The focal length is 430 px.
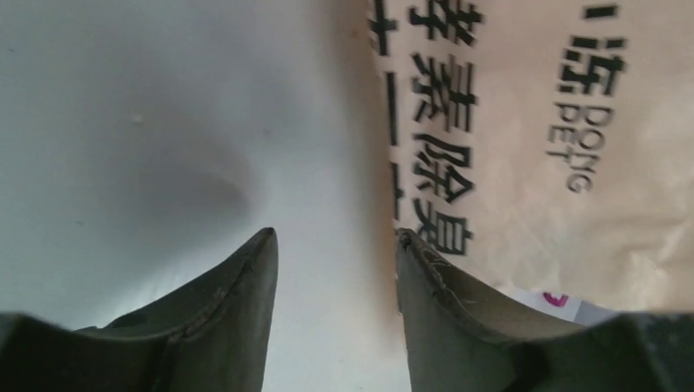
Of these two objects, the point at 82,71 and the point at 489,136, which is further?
the point at 489,136

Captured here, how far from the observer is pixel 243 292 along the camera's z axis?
0.316 feet

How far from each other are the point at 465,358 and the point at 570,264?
0.10 metres

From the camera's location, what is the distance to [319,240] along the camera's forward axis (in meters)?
0.19

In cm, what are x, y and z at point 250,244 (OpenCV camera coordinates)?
(-2.9, 1.4, 12.6)

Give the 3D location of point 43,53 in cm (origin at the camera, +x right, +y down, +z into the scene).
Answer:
(-7.1, -3.3, 9.7)

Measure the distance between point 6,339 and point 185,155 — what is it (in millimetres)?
103

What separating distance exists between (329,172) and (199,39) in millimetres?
76

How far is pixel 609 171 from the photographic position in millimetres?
129

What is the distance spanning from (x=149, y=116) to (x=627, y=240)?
15.2 cm

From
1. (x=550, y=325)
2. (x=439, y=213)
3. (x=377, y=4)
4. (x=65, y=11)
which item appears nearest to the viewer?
(x=550, y=325)

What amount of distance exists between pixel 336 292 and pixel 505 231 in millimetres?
91

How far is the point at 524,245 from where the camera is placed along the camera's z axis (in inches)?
5.86

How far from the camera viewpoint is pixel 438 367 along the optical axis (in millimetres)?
87

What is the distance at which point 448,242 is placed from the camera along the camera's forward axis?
0.15 m

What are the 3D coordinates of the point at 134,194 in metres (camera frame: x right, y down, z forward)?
(-0.061, -0.001, 0.122)

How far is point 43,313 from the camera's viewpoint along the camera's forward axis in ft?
0.37

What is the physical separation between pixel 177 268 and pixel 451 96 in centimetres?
10.3

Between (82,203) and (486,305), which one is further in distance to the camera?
(82,203)

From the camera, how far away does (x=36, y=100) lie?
0.10 meters

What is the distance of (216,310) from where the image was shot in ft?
0.26

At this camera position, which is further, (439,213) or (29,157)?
(439,213)

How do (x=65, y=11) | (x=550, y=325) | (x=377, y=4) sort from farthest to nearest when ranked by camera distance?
(x=377, y=4), (x=65, y=11), (x=550, y=325)
